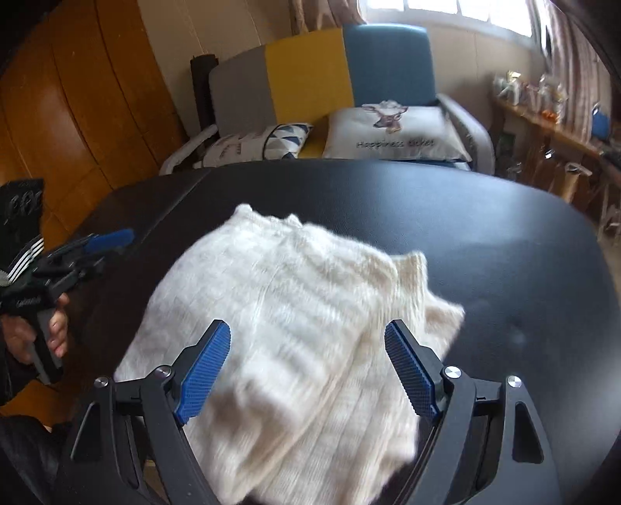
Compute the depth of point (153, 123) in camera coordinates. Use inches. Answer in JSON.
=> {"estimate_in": 47.2}
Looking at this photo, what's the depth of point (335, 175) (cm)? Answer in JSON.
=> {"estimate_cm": 40.6}
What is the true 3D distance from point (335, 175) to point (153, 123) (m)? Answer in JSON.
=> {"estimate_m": 1.575}
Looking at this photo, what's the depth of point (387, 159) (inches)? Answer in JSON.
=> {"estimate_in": 29.0}
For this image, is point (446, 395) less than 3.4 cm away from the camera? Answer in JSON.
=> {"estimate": false}
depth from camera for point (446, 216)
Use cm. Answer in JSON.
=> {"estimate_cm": 28.2}
